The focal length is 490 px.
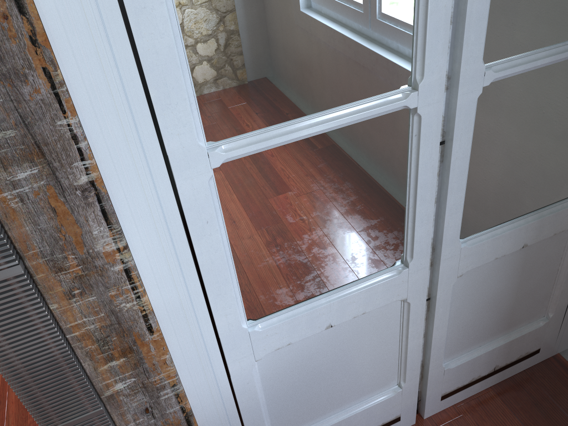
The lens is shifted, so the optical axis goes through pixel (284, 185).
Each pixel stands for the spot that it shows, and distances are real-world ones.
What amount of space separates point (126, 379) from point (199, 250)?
32 cm

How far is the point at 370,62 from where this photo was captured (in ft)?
2.77

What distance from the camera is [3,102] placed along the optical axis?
2.08ft

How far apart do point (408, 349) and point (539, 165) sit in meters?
0.59

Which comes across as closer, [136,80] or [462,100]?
[136,80]

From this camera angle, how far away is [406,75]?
885 millimetres

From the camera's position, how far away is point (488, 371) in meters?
1.60

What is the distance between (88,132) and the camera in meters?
0.71

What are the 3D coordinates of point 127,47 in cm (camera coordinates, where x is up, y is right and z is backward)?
(19, -21, -67)

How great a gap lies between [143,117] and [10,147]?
0.60 ft

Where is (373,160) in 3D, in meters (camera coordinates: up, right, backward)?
(0.05, 0.17, -0.96)

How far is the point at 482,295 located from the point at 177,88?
107 centimetres

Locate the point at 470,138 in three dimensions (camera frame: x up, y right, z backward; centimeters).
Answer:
(10, 38, -101)

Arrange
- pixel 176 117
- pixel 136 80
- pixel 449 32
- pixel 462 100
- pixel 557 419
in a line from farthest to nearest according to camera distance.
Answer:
1. pixel 557 419
2. pixel 462 100
3. pixel 449 32
4. pixel 176 117
5. pixel 136 80

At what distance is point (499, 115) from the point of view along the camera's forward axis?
3.38 ft

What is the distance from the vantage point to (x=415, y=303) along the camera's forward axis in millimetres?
1237

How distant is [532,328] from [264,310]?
0.99 meters

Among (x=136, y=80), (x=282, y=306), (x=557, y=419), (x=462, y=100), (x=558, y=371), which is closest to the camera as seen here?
(x=136, y=80)

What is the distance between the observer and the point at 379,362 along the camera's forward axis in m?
1.35

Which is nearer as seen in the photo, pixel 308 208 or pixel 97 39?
pixel 97 39

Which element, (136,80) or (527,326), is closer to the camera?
(136,80)

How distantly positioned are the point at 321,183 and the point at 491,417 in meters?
1.15

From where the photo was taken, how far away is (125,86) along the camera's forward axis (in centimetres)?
69
